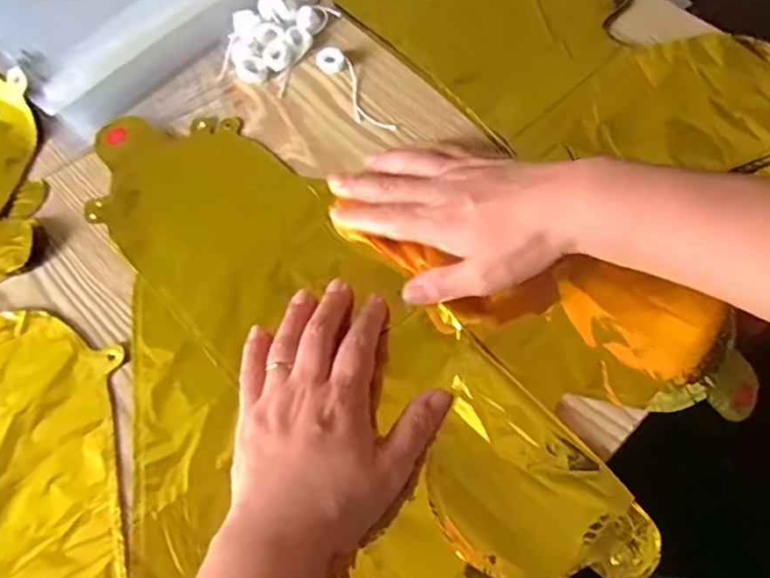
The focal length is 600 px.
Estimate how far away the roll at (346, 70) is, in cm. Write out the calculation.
Edges: (325, 46), (387, 132)
True span ≈ 7.9 cm
Span in the image = √((387 − 325)² + (132 − 46)²) = 106 px
Depth = focal length × true span ÷ span in the image = 600 × 7.9 ÷ 106 = 44.7 cm
